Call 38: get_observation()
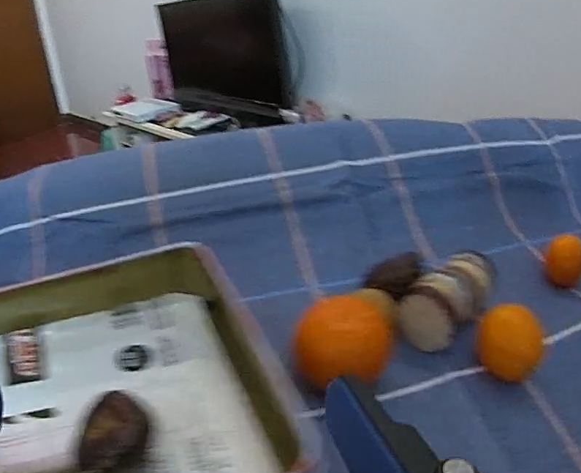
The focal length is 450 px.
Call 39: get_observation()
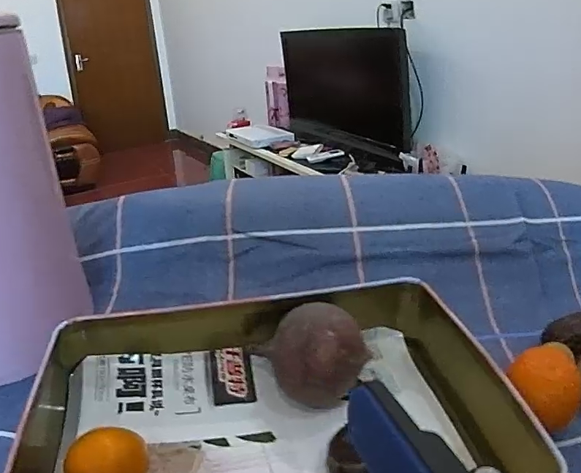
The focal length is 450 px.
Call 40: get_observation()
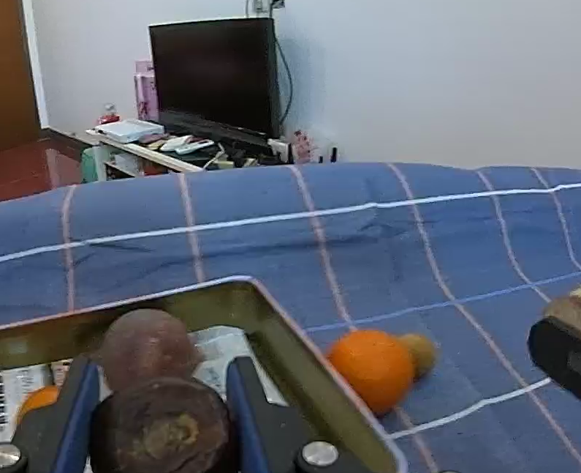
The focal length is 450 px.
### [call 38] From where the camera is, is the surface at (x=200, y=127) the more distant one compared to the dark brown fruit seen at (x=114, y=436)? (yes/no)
Yes.

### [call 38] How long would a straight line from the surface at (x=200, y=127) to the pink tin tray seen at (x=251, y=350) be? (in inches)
It's about 64.9 in.

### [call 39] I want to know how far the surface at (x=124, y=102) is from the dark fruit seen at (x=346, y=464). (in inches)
Best guess: 167.0 in.

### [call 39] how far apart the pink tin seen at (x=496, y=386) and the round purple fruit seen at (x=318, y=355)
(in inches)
Best guess: 3.3 in.

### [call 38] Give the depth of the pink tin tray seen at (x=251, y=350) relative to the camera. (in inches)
Close to 6.7 in.

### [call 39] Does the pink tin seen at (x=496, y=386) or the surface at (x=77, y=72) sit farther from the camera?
The surface at (x=77, y=72) is more distant.

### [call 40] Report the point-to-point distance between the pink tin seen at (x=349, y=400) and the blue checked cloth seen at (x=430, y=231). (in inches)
About 8.4 in, straight-line.

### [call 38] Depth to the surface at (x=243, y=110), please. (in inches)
The surface at (x=243, y=110) sits about 65.9 in away.

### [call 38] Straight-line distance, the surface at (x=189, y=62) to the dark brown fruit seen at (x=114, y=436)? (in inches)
Just about 76.4 in.

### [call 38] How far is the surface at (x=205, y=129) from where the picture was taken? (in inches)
Roughly 66.6 in.

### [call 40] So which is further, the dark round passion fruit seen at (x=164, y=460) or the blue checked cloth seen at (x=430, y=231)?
The blue checked cloth.

